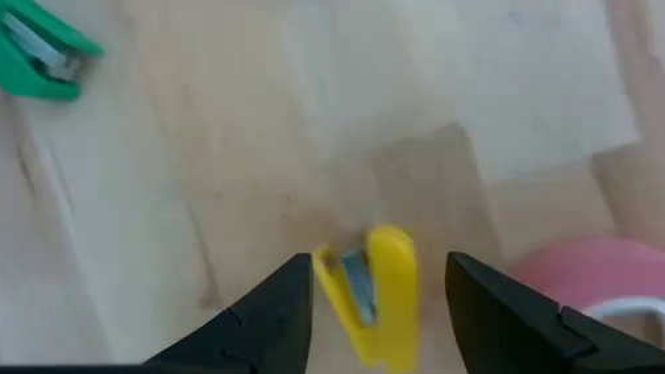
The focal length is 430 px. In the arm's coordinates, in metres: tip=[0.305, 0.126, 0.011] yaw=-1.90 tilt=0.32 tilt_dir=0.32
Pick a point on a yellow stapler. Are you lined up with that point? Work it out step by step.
Yellow stapler: pixel (366, 275)
Spot straight below the gripper: (390, 275)
Gap right in the image ≈ -0.008 m
Gap up in the image ≈ -0.003 m
Image right, in the arm's axes = (cos(yaw), sin(yaw)) = (cos(-1.90), sin(-1.90)) = (-0.323, -0.946)
Image up, in the arm's axes = (-sin(yaw), cos(yaw)) = (0.946, -0.323)
Move = gap right × image right + gap up × image up = -0.008 × (-0.323, -0.946) + (-0.003) × (0.946, -0.323) = (0.000, 0.009) m
New position = tip + move = (0.305, 0.126) + (0.000, 0.009) = (0.305, 0.135) m
Length of the move = √(0.000² + 0.009²) = 0.009 m
Lined up (within 0.02 m)? 0.009 < 0.02, so yes
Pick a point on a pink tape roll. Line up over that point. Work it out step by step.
Pink tape roll: pixel (594, 273)
Spot straight below the gripper: (390, 275)
Gap right in the image ≈ 0.050 m
Gap up in the image ≈ 0.001 m
Image right, in the arm's axes = (cos(yaw), sin(yaw)) = (cos(-1.90), sin(-1.90)) = (-0.323, -0.946)
Image up, in the arm's axes = (-sin(yaw), cos(yaw)) = (0.946, -0.323)
Move = gap right × image right + gap up × image up = 0.050 × (-0.323, -0.946) + 0.001 × (0.946, -0.323) = (-0.015, -0.048) m
New position = tip + move = (0.305, 0.126) + (-0.015, -0.048) = (0.290, 0.078) m
Length of the move = √((-0.015)² + (-0.048)²) = 0.050 m
Lined up already (within 0.02 m)? 0.050 ≥ 0.02, so no
